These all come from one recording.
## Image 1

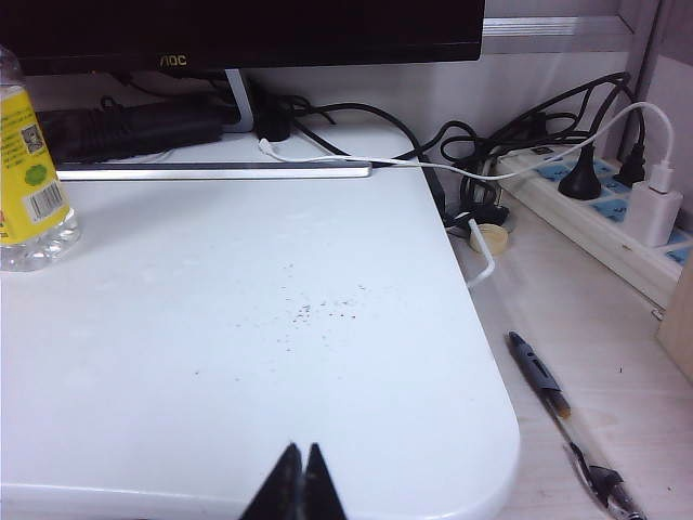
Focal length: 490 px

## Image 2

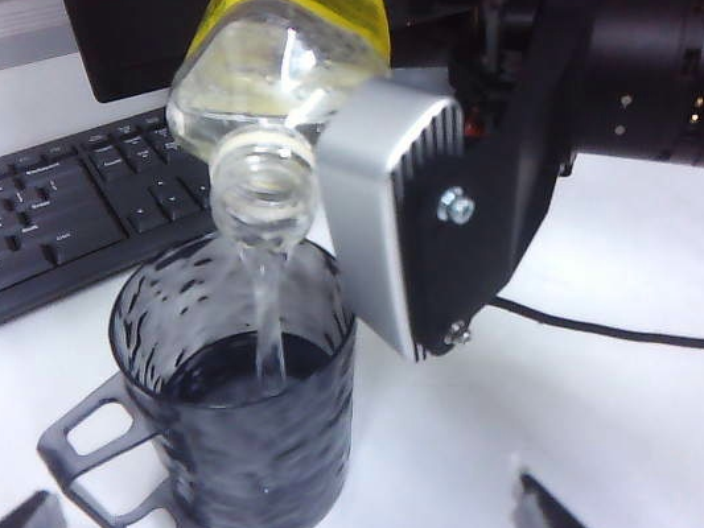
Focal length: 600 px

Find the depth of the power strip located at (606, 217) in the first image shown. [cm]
Around 39.4 cm.

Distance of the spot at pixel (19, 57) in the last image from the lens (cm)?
Around 36.7 cm.

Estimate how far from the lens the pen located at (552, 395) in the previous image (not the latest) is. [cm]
Around 28.3 cm.

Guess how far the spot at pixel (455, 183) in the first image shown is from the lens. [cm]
Around 48.0 cm.

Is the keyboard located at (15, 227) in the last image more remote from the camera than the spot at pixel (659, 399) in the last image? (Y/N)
Y.

